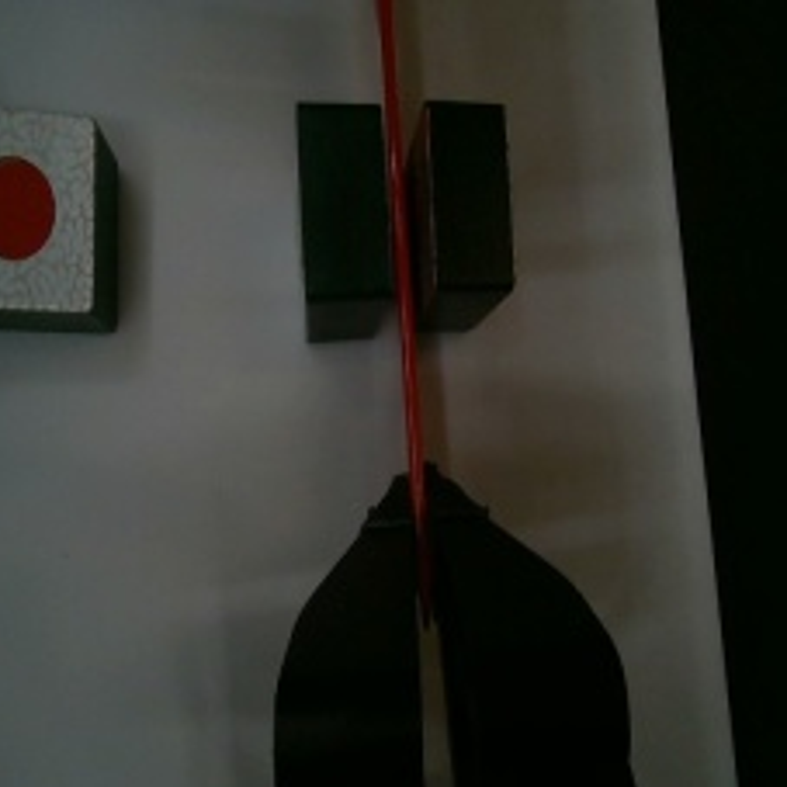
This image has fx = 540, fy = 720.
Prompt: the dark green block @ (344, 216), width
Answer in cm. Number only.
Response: 1.7

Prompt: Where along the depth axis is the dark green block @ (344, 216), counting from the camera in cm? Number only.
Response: 11.2

